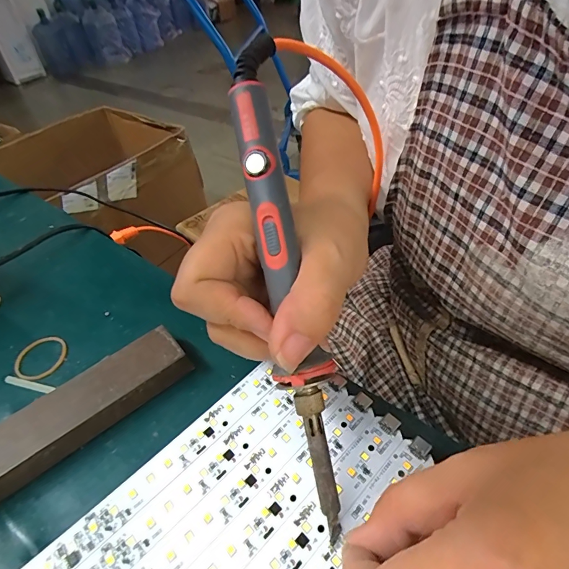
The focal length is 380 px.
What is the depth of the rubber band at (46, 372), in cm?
25.7
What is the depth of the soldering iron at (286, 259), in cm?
16.8
